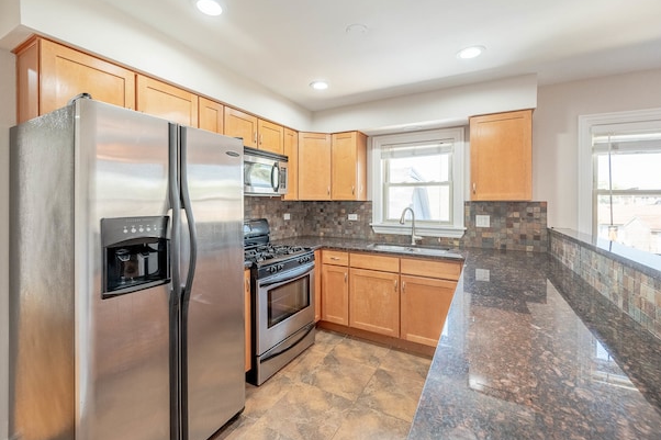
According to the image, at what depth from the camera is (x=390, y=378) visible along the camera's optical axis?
2.39 m

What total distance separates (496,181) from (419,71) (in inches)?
45.8

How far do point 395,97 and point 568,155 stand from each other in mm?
1667

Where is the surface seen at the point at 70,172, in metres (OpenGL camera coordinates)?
(-1.04, 0.19, -1.20)

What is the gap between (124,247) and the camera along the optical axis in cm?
131

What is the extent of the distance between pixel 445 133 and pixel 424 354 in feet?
7.26

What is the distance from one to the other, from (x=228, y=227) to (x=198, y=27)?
1283mm

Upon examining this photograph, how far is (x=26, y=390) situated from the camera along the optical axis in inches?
56.8

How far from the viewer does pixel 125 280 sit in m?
1.31

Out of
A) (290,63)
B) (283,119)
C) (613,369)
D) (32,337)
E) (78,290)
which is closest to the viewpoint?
(613,369)

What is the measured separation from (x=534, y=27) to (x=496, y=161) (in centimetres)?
106

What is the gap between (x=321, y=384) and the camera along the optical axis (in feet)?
7.50

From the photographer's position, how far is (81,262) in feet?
3.82

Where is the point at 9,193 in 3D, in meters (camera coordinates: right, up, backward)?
(-1.72, 0.14, -1.60)

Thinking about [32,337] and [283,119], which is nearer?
[32,337]

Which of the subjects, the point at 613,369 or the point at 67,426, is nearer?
the point at 613,369

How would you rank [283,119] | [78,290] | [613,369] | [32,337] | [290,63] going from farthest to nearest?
[283,119]
[290,63]
[32,337]
[78,290]
[613,369]

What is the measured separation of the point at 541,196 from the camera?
2.89 metres

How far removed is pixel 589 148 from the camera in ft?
9.02

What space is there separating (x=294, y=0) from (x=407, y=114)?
1716 mm

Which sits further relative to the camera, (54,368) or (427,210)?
(427,210)

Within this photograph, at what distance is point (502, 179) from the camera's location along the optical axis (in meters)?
2.71

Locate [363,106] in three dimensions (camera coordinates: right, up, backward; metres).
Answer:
(0.36, 1.22, -3.32)
